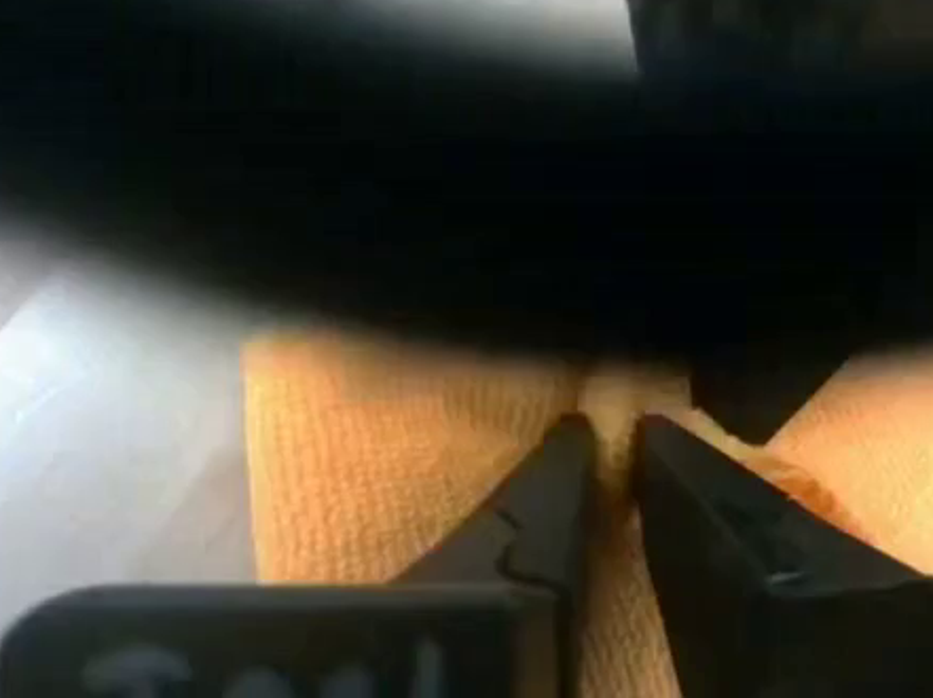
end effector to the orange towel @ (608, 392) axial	0.013 meters
